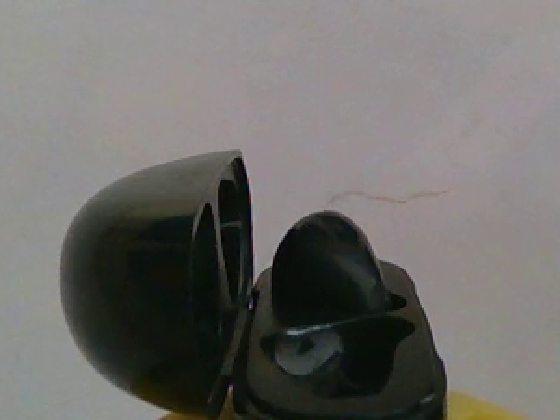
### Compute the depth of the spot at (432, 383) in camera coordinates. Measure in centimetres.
I'd estimate 6.7 centimetres.

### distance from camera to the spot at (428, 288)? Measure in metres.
Roughly 0.331 metres.

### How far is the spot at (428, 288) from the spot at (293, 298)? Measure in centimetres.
Straight line: 25.9 centimetres.

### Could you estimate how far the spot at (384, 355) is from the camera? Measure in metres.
Estimated at 0.075 metres.

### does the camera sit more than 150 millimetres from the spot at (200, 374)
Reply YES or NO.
NO

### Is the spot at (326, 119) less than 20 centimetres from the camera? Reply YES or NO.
NO

